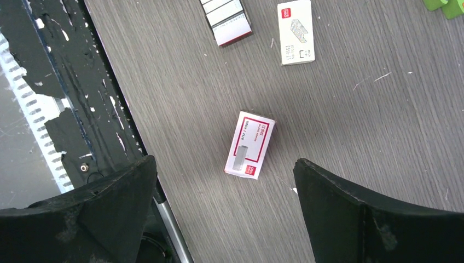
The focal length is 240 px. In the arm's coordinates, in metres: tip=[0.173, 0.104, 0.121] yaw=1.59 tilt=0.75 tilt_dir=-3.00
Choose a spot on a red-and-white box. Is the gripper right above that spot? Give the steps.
Red-and-white box: pixel (255, 126)
Going straight down, the gripper lands at: (235, 139)
Gap right in the image: about 0.019 m
Gap up in the image: about 0.015 m
Image right, in the arm's axes = (cos(yaw), sin(yaw)) = (cos(1.59), sin(1.59)) = (-0.019, 1.000)
Image up, in the arm's axes = (-sin(yaw), cos(yaw)) = (-1.000, -0.019)
Move = gap right * image right + gap up * image up = 0.019 * (-0.019, 1.000) + 0.015 * (-1.000, -0.019) = (-0.015, 0.019) m
New position = tip + move = (0.173, 0.104) + (-0.015, 0.019) = (0.158, 0.123) m
Distance to move = sqrt((-0.015)^2 + 0.019^2) = 0.024 m
Lined up (within 0.02 m)? 0.024 >= 0.02, so no
